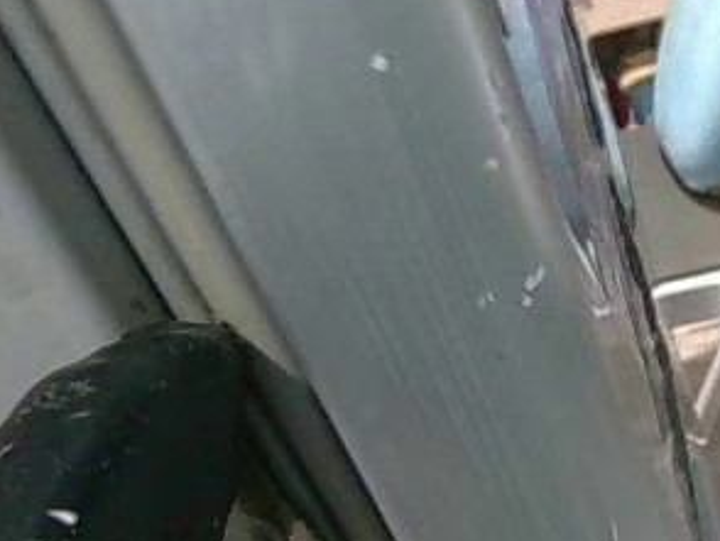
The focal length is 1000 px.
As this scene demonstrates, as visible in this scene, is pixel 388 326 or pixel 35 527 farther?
pixel 388 326

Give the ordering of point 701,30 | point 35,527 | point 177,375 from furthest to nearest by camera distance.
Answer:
point 701,30 → point 177,375 → point 35,527

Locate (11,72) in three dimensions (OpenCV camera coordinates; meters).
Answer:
(-0.031, -0.018, 0.098)

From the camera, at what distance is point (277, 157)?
0.318 ft

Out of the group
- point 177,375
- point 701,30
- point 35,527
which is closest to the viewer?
point 35,527

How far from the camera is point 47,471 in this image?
7.3 centimetres

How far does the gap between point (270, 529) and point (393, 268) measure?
3.7 cm

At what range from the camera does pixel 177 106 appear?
0.320 ft

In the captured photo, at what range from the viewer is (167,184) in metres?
0.100

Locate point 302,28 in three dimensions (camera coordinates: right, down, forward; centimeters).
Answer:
(-0.5, -2.1, 9.0)

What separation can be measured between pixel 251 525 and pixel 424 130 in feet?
0.171

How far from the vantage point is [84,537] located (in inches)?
2.74

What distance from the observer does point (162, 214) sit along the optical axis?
94 mm

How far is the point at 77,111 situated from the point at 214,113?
0.012 meters

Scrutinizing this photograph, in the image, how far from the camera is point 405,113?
91 millimetres

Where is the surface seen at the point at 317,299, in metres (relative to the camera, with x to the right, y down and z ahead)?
(-0.004, 0.003, 0.101)

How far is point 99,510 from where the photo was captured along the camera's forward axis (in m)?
0.072

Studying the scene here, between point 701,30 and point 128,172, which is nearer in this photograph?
point 128,172

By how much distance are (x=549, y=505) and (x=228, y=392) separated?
4.0cm

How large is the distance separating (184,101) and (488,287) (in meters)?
0.033

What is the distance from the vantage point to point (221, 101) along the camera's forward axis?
96mm
